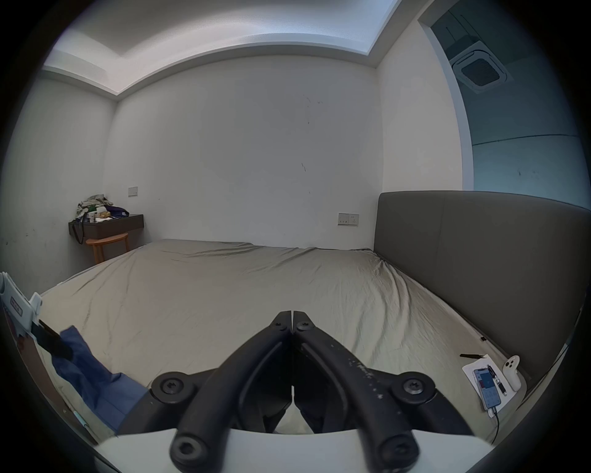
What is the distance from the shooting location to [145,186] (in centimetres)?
129.2

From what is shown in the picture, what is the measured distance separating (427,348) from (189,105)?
89.52 inches

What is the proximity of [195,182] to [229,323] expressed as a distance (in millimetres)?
1296

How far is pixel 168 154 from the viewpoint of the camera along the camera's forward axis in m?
1.245

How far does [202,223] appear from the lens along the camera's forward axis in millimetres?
1385

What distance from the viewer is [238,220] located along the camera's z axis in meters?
1.388

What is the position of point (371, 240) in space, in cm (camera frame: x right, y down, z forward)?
(65.3, 2.7, 142.5)

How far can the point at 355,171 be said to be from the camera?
1.314 metres

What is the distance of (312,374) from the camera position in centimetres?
6.6

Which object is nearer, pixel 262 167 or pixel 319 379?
pixel 319 379

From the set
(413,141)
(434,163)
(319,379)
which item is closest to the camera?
(319,379)

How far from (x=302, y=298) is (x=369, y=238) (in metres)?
0.987

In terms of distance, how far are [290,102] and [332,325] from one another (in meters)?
1.584

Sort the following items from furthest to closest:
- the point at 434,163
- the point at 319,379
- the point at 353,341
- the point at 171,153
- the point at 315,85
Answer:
the point at 171,153
the point at 315,85
the point at 434,163
the point at 353,341
the point at 319,379

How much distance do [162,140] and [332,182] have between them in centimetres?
167.9

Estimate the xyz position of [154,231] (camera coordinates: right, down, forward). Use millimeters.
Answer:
(-1427, -56, 1389)

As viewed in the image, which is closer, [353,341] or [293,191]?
[353,341]

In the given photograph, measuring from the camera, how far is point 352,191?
134.7cm

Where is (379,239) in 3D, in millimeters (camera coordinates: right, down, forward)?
(668, 18, 1300)

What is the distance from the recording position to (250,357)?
0.060 metres

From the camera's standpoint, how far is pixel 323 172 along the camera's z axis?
1318 mm

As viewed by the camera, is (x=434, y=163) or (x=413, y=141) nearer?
(x=434, y=163)

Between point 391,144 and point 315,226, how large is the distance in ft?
3.058
